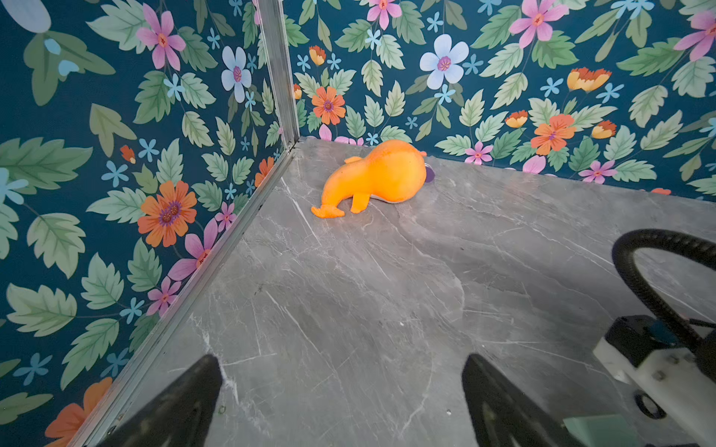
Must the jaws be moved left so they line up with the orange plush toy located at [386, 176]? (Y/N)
N.
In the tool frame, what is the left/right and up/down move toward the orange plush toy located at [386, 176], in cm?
Right: 7.1 centimetres and down: 4.2 centimetres.
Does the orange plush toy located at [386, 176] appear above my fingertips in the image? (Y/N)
Y.
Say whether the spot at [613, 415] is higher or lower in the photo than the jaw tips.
Lower.
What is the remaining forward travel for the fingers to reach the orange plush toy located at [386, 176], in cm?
37.2 centimetres.
